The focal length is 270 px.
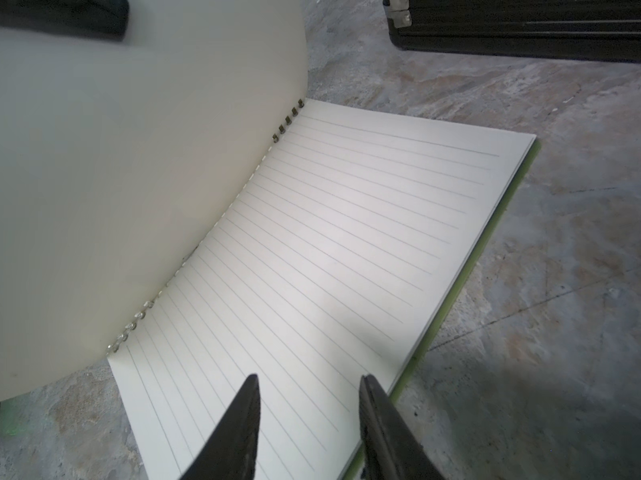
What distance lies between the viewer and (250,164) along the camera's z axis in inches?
8.69

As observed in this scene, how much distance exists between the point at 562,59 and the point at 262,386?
0.820 ft

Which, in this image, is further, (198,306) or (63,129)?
(198,306)

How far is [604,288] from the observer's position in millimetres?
119

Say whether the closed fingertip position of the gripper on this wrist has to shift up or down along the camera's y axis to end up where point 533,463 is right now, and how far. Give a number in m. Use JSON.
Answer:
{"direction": "down", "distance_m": 0.027}

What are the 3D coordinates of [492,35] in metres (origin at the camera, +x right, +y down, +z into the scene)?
(0.110, -0.124, 0.180)

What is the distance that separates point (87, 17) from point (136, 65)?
2.5cm

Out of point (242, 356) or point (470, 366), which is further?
point (242, 356)

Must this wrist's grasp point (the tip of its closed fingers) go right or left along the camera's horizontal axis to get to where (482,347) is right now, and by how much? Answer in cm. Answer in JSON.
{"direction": "right", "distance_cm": 7.6}

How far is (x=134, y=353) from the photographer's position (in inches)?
7.58

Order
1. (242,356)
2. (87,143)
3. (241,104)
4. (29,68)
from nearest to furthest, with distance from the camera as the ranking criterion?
(29,68)
(87,143)
(242,356)
(241,104)

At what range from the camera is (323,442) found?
5.05 inches

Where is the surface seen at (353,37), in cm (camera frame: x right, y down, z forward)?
(3.2, -18.9, 27.2)

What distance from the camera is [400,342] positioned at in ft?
0.444

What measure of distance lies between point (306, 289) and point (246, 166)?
114 mm

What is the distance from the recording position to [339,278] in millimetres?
159

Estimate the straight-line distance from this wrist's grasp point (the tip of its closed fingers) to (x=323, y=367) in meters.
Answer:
0.048

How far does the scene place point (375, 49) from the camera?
248 millimetres

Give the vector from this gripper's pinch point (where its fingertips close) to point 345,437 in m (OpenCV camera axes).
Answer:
(0.016, 0.035, 0.031)

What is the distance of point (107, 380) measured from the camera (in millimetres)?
194

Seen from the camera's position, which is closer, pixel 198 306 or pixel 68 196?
pixel 68 196

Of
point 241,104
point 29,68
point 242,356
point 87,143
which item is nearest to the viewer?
point 29,68

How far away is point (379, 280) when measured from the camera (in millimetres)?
151

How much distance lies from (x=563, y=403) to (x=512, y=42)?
0.623ft

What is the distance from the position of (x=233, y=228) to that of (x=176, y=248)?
0.146 feet

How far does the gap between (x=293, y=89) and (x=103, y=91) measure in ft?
0.466

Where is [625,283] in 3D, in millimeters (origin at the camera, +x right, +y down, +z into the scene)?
(124, 16, 117)
